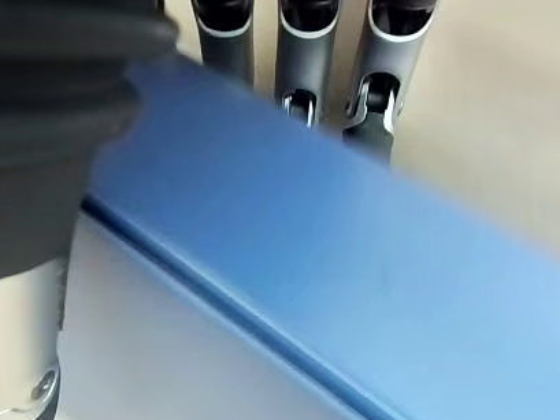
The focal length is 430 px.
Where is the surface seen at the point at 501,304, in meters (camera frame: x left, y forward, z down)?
(-0.041, 0.091, 0.018)

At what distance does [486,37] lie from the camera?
16.8 cm

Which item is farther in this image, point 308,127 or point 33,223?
point 308,127

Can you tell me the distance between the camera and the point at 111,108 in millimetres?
58

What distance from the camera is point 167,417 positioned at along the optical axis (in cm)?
13.2

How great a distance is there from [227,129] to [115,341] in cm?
6.7

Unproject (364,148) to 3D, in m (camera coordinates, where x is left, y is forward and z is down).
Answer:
(-0.024, 0.132, -0.018)

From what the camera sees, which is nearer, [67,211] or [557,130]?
[67,211]

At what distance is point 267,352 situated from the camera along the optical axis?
78 millimetres

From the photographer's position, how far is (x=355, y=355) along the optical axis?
79mm

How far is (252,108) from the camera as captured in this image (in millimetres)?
109

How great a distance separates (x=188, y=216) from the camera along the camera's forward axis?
0.085m

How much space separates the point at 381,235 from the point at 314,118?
0.061 m

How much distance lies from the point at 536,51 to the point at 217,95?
12.1 cm

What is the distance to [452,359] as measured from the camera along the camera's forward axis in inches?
3.26

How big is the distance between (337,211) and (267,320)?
2.9 cm

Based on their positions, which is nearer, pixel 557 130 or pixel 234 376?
pixel 234 376
